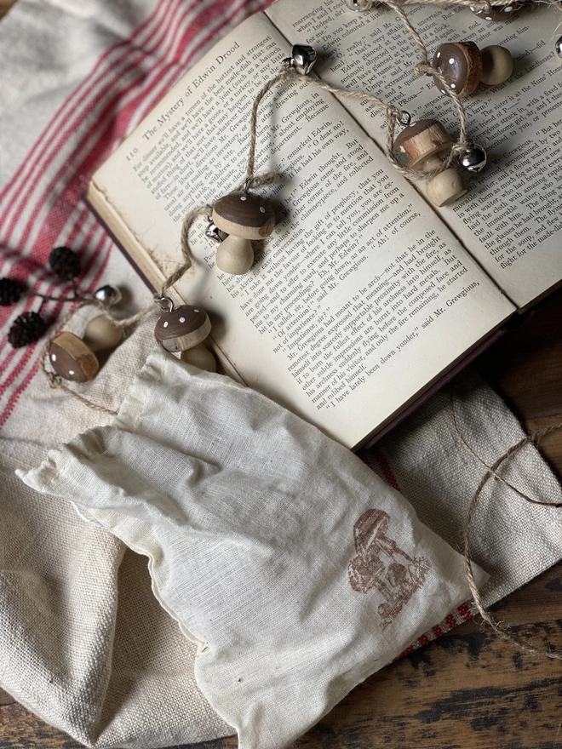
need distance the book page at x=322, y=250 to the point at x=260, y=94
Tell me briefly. ~7.9 centimeters
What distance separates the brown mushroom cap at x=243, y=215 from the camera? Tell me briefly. Looks like 48.0 centimeters.
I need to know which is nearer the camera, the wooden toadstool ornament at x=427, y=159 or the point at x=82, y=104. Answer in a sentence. It's the wooden toadstool ornament at x=427, y=159.
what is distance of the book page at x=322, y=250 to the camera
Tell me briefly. Depth: 49.1 centimeters.
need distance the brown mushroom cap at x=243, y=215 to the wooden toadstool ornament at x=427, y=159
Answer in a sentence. They're about 8.7 centimeters apart.
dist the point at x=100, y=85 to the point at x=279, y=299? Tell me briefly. Best guess: 19.0 centimeters.
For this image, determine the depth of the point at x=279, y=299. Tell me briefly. 49.7 centimeters from the camera.
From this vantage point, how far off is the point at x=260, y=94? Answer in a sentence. It's about 49.2 centimeters away.
